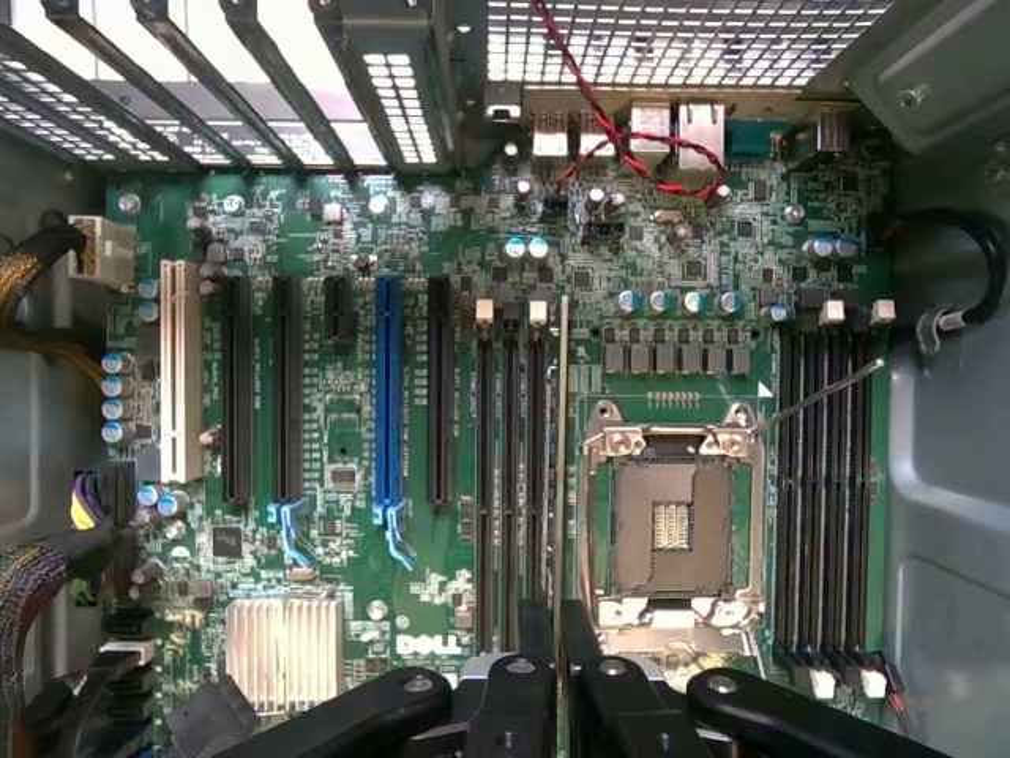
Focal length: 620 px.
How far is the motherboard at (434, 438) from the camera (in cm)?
25.6
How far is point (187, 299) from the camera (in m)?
0.24
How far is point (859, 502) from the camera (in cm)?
25.4
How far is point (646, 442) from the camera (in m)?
0.26
